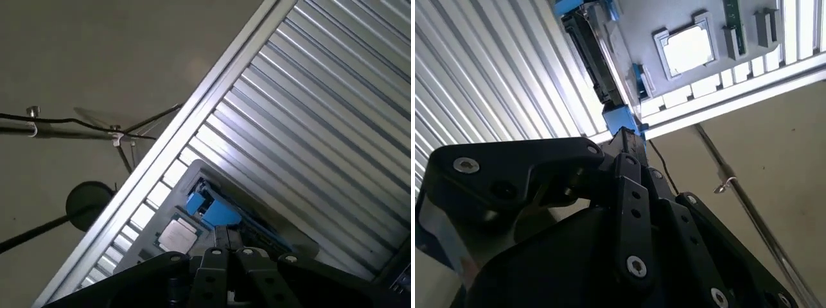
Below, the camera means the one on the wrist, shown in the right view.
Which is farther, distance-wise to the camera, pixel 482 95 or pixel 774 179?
pixel 774 179

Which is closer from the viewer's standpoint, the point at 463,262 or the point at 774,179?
the point at 463,262

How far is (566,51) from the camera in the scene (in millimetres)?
315

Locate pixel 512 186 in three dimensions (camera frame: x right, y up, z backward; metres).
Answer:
(-0.032, -0.010, -0.075)

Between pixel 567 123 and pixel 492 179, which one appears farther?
pixel 567 123

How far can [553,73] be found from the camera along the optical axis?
1.083 ft

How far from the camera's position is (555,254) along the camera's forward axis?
0.218ft

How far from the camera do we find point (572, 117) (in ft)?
1.20

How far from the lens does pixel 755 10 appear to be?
280 mm

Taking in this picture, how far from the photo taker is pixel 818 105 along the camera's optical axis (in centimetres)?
121.6

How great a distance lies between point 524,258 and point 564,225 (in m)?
0.02

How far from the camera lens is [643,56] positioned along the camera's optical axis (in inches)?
12.23

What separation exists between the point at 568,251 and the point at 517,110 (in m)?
0.33

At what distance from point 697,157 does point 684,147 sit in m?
0.11

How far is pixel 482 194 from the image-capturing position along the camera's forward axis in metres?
0.07

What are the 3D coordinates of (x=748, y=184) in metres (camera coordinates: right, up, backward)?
(0.748, -0.181, -1.473)

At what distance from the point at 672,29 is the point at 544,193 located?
0.27 metres

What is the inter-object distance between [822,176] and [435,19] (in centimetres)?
181.2

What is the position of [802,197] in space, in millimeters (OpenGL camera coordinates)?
(1107, -270, -1521)

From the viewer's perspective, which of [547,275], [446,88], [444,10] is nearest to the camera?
[547,275]

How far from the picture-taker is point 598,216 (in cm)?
8.6

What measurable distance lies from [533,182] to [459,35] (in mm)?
310

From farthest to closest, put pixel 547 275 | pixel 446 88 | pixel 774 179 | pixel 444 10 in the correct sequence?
pixel 774 179 → pixel 446 88 → pixel 444 10 → pixel 547 275
